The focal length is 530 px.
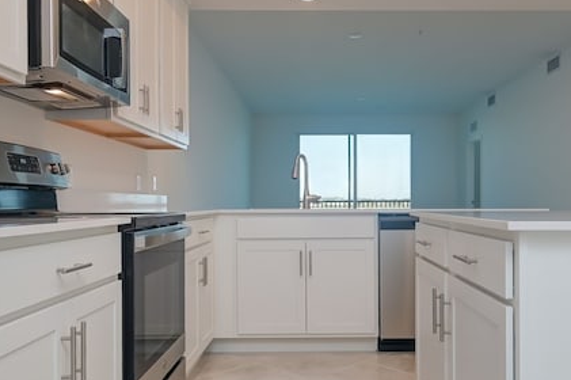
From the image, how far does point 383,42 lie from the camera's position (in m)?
5.06

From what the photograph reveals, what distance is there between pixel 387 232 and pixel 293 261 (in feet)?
2.10

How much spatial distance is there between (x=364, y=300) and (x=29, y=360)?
2502 mm

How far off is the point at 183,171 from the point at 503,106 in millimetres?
4721

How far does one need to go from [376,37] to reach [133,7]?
2.99 metres

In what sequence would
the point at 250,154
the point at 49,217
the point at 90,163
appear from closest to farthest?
the point at 49,217
the point at 90,163
the point at 250,154

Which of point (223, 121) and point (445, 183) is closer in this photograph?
point (223, 121)

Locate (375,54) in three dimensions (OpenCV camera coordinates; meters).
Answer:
(0.94, -1.41, 5.52)

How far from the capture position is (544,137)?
564 cm

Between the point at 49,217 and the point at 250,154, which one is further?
the point at 250,154

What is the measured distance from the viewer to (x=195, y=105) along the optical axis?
469 cm

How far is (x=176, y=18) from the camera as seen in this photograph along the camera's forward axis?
3102mm

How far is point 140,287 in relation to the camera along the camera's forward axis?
73.5 inches

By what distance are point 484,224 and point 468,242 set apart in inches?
8.7

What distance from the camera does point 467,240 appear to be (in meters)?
1.58

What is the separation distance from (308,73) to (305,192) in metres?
2.69

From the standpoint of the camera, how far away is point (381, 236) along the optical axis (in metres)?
3.48

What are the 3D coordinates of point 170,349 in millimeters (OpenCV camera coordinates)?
(-465, 647, 2210)

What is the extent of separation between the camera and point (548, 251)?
1234 mm

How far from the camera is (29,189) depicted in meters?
1.87

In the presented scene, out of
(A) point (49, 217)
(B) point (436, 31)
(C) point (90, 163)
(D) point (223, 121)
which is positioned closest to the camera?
(A) point (49, 217)

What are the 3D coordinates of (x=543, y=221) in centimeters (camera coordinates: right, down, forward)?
(61, 8, 123)

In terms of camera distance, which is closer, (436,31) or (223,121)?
(436,31)
